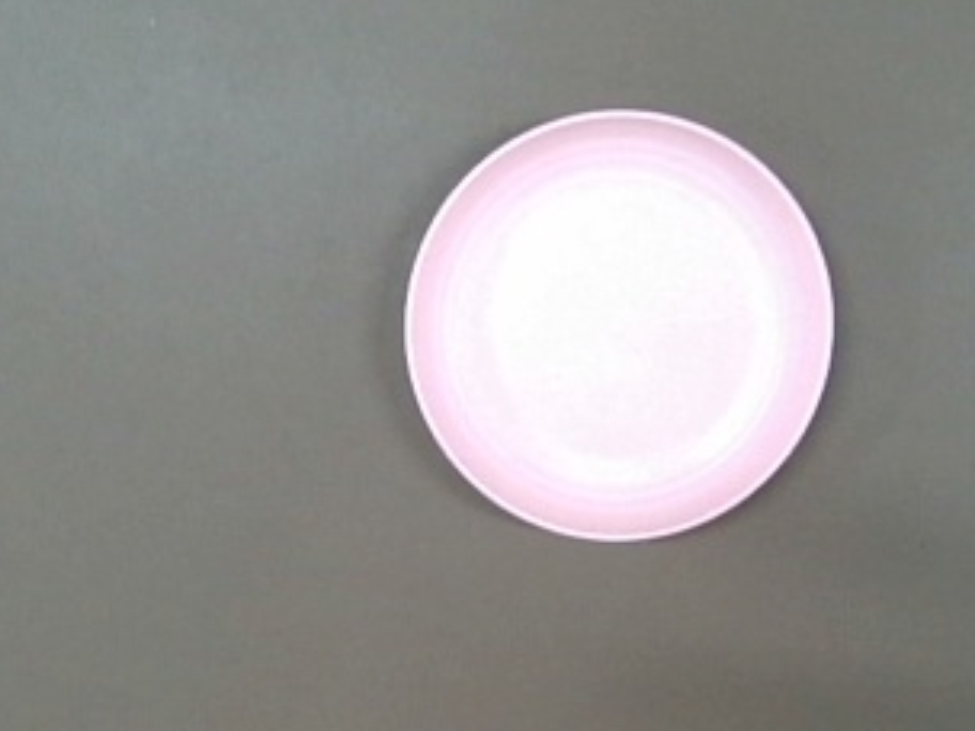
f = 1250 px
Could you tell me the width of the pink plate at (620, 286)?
19.6 centimeters
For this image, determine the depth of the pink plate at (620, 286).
59.0 centimeters
